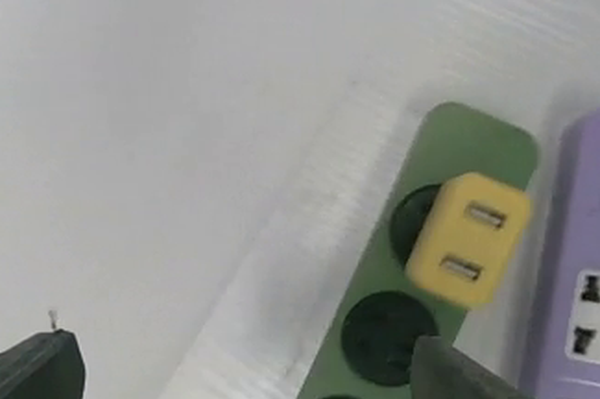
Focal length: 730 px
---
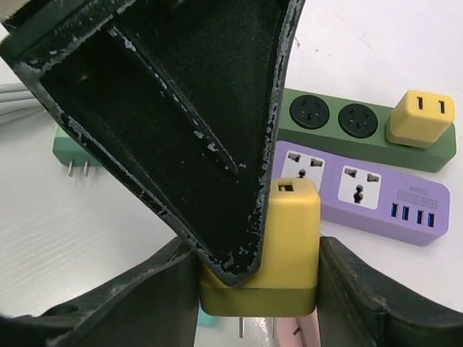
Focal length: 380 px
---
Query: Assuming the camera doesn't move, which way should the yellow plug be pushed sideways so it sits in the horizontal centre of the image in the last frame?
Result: Left
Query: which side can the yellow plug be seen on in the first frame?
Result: Right
